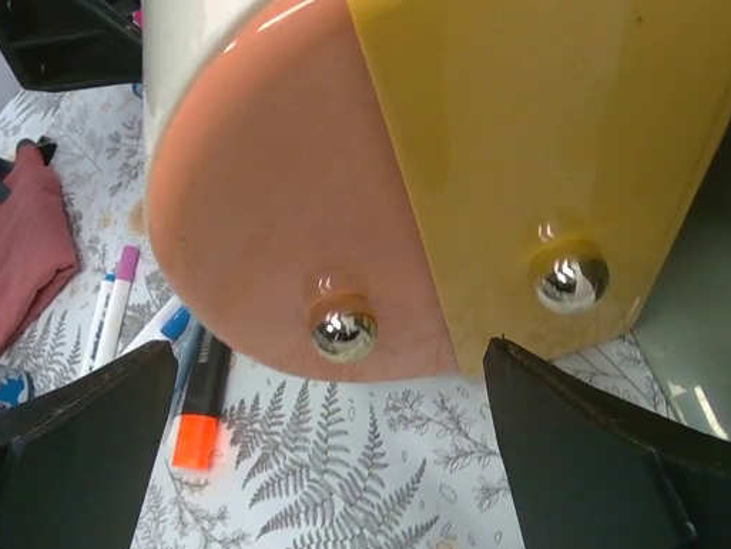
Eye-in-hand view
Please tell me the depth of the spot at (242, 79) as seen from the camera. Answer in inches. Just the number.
4

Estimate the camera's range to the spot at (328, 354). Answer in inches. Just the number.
7

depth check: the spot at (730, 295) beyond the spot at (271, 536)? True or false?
false

